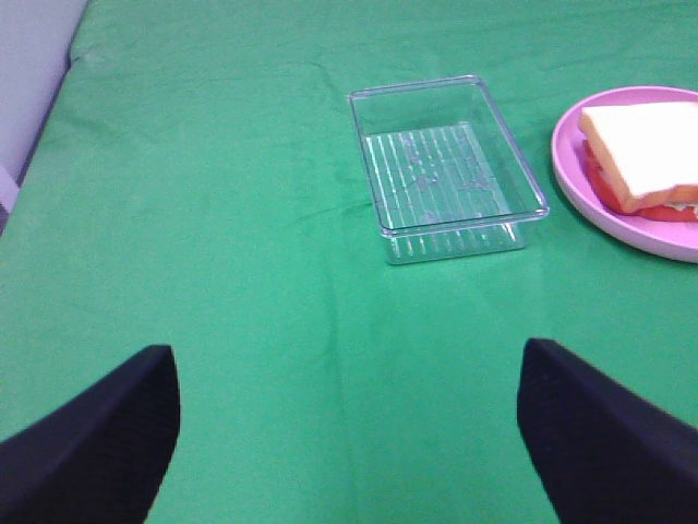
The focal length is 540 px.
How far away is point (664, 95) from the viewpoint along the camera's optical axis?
1.740 feet

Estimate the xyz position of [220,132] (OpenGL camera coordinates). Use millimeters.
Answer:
(-135, 112, -575)

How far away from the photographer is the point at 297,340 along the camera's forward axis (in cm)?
40.7

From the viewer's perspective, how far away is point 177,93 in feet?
2.059

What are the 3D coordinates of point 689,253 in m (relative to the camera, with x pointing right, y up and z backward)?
(0.264, -0.012, -0.418)

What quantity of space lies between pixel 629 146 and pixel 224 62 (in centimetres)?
46.2

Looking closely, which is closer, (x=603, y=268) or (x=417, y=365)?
(x=417, y=365)

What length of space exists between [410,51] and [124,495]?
0.639 metres

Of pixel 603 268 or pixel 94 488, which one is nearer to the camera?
pixel 94 488

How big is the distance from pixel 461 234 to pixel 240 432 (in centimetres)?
22.1

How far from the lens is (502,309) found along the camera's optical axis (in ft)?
1.364

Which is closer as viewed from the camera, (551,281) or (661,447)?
(661,447)

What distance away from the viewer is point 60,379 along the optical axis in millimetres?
396

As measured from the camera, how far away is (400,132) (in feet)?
1.839

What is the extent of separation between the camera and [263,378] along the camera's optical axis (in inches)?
15.29

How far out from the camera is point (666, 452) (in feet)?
0.243

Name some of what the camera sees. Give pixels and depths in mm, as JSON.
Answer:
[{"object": "sandwich", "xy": [644, 158], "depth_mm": 451}, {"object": "tray", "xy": [446, 164], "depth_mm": 524}]

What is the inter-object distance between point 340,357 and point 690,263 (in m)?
0.291
